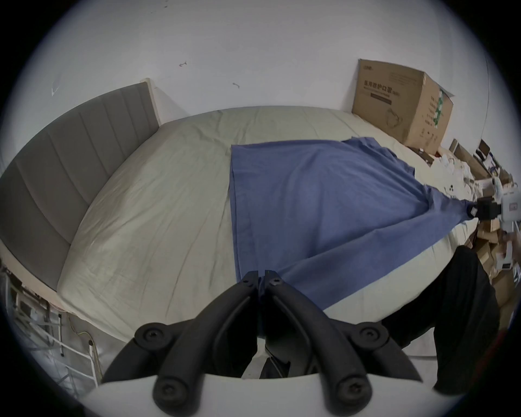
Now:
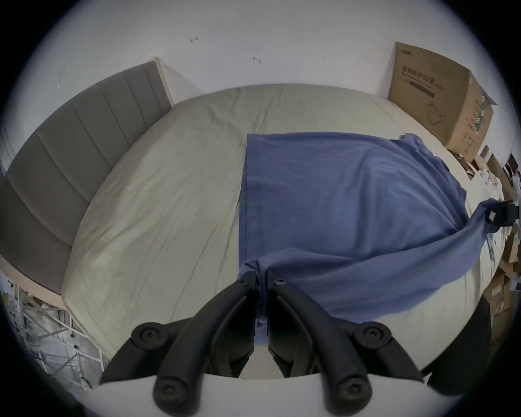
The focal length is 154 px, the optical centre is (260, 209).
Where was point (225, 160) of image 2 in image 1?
[215, 165]
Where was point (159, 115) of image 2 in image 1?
[149, 133]
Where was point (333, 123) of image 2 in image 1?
[296, 135]
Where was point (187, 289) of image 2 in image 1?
[194, 245]
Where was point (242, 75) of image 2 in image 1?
[223, 99]
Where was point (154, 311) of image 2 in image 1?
[164, 268]
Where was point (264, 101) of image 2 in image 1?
[242, 122]
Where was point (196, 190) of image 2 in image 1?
[195, 184]
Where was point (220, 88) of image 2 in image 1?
[203, 110]
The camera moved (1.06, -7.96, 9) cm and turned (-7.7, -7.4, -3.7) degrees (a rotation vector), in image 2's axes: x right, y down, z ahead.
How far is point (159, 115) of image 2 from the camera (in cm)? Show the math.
Match in image 1: (149, 133)
Lens distortion: too large to triangulate
Depth by eye ≈ 63.3 cm
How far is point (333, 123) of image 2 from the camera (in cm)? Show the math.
Match in image 1: (296, 135)
Lens distortion: too large to triangulate
Depth by eye ≈ 35.7 cm
